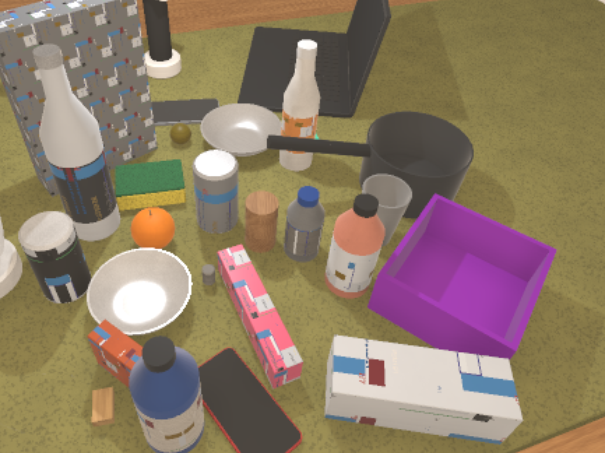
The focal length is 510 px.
**In the actual world, the phone at (246, 413) is how far from the bowl at (140, 291)? Reply in plain English.**
They're about 22.6 cm apart.

**In the actual world, the box at (259, 318) is how far from the block at (102, 407)? Reply in plain English.**
They're about 20.9 cm apart.

**In the actual world, the point at (162, 294) is how far from the point at (85, 25)? Reply in plain English.**
They're about 39.2 cm apart.

**In the actual world, the point at (387, 360) is how far from the point at (520, 45)? Reply in plain English.**
They're about 102.4 cm apart.

**In the actual world, the point at (292, 42) is how far from the point at (294, 308)? Reply in plain English.**
They're about 73.1 cm apart.

**Estimate depth: the phone at (246, 413). Reply in plain English.**
60.3 cm from the camera.

**Depth of the bowl at (140, 291) from the viewer? Reply in plain English.**
70.0 cm.

**Range to the block at (102, 407)? Reply in plain English.**
Depth: 58.3 cm.

